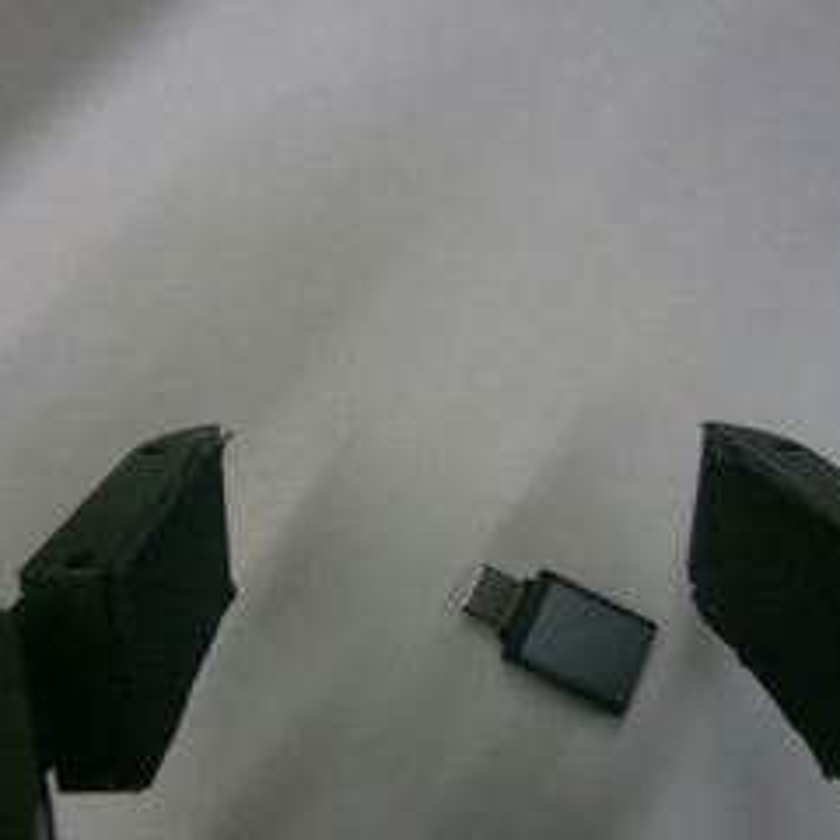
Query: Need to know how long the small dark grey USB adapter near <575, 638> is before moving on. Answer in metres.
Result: 0.027 metres
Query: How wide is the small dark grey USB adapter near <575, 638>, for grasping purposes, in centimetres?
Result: 1.4 centimetres
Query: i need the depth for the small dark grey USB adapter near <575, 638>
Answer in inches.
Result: 4.4 inches
